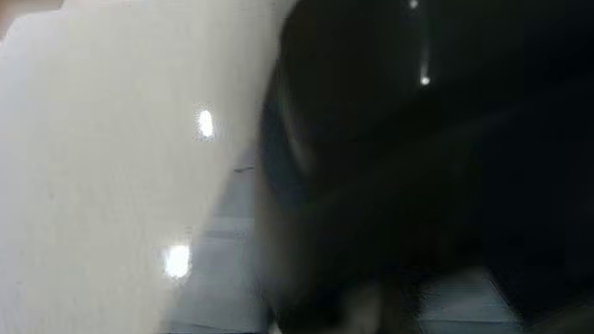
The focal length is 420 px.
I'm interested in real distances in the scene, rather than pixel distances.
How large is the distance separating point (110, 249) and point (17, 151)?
0.146m

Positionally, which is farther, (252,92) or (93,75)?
(93,75)

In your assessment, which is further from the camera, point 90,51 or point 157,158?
point 90,51

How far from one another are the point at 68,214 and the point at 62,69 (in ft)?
0.521

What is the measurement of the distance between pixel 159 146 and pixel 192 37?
0.372 feet

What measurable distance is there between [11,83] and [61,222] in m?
0.181

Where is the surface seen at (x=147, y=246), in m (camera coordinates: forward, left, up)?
(0.285, 0.104, -0.055)

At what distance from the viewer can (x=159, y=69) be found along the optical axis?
0.364 metres

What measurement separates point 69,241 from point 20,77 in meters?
0.201

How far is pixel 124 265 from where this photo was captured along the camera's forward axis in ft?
0.920

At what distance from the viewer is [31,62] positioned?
1.315 ft

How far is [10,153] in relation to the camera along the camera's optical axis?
0.350 m

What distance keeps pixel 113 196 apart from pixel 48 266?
67 mm

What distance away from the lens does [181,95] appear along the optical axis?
34.4cm

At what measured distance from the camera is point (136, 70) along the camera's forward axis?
0.368 meters

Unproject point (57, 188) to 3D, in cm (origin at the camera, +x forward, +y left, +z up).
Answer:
(32.2, 19.1, -1.8)

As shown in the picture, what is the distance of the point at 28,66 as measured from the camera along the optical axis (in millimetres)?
398

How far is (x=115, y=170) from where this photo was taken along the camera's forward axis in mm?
320

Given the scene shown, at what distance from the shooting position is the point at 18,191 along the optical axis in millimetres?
329

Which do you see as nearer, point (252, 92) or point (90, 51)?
point (252, 92)

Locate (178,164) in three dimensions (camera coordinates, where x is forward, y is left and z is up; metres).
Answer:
(0.313, 0.090, 0.002)
